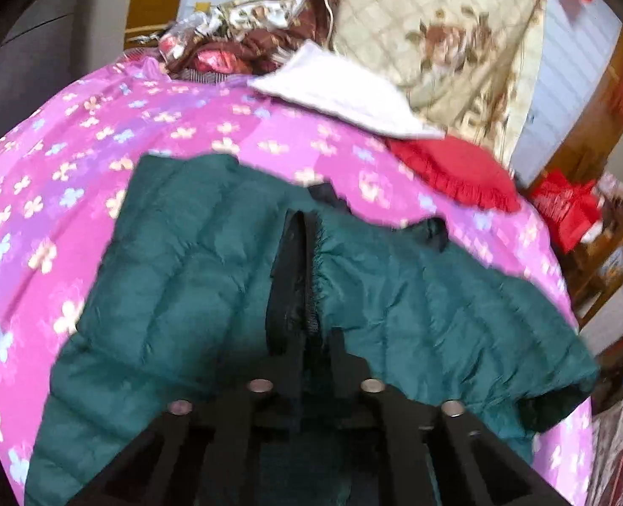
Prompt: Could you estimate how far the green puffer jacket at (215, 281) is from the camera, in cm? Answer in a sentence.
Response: The estimated depth of the green puffer jacket at (215, 281) from the camera is 15.0 centimetres.

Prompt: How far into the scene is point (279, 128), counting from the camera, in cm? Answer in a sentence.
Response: Seen from the camera, point (279, 128) lies at a depth of 40.9 centimetres.

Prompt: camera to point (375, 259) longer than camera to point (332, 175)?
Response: no

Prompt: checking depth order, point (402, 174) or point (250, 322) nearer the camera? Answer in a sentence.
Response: Comparing how far point (402, 174) and point (250, 322) are from the camera, the nearer is point (250, 322).

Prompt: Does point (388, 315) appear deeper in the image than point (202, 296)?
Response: yes

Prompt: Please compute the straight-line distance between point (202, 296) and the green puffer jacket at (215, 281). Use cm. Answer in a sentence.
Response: Going straight from point (202, 296) to the green puffer jacket at (215, 281) covers 1.3 centimetres.

